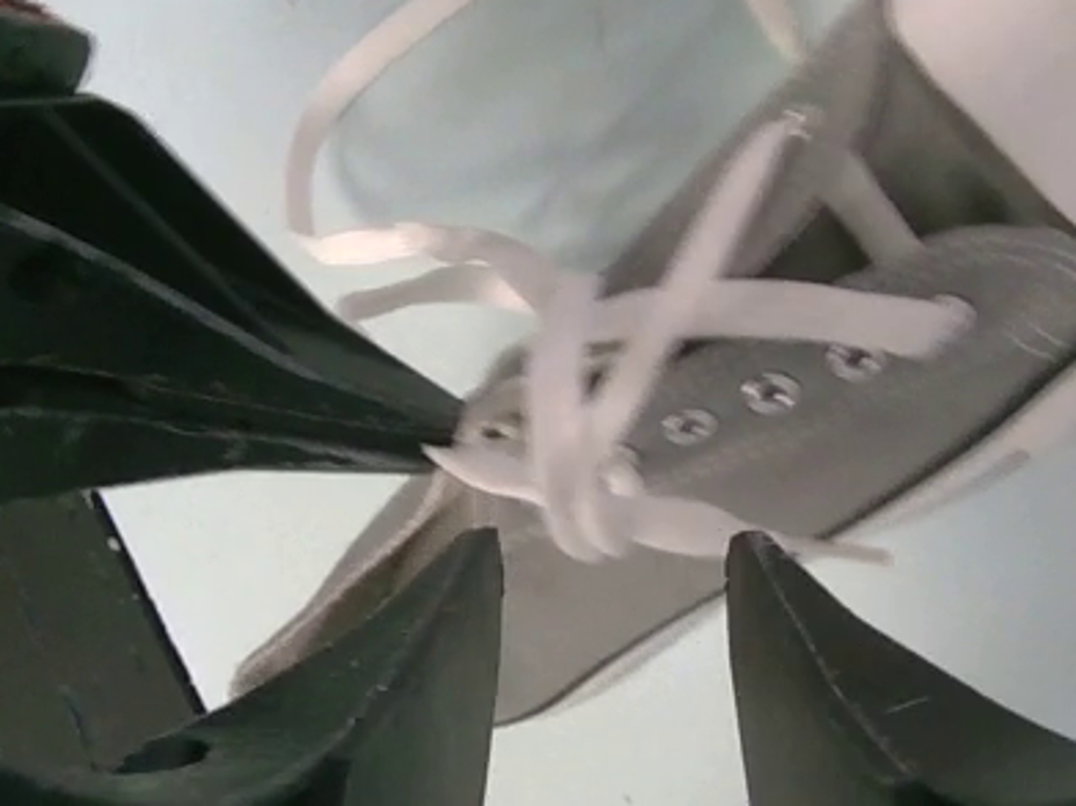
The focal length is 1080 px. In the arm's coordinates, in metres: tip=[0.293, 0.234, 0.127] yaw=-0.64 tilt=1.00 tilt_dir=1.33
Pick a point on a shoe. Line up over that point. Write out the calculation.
Shoe: at (1008, 180)
Spot straight below the gripper: (824, 508)
Gap right in the picture ≈ 0.040 m
Gap up in the picture ≈ 0.058 m
Picture right, in the arm's axes = (cos(yaw), sin(yaw)) = (cos(-0.64), sin(-0.64)) = (0.802, -0.597)
Picture up, in the arm's axes = (-sin(yaw), cos(yaw)) = (0.597, 0.802)
Move = gap right · picture right + gap up · picture up = 0.040 · (0.802, -0.597) + 0.058 · (0.597, 0.802) = (0.067, 0.023) m
New position = tip + move = (0.293, 0.234) + (0.067, 0.023) = (0.360, 0.257) m
Length of the move = √(0.067² + 0.023²) = 0.071 m
Already lined up (within 0.02 m)? 0.071 ≥ 0.02, so no
